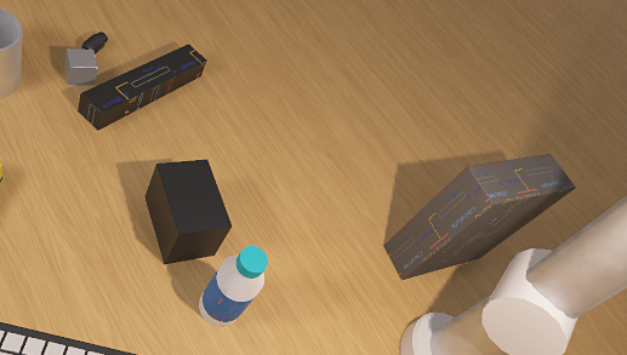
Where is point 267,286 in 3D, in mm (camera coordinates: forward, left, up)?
(674, 57, -134)

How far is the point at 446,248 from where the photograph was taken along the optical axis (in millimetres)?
720

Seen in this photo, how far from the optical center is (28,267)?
0.564 metres

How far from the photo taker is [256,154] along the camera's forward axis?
79.4 centimetres

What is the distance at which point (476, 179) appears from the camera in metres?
0.647

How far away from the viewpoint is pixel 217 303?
581 mm

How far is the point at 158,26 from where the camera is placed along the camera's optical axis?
0.865 metres

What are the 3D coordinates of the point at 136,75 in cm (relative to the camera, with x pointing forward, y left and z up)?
(73.4, 24.2, 13.9)

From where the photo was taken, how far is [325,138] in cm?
87.6

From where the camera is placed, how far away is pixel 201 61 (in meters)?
0.806

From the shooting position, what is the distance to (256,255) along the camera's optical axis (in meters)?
0.552

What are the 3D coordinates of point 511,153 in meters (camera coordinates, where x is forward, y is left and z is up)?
(1.072, -0.377, 0.047)
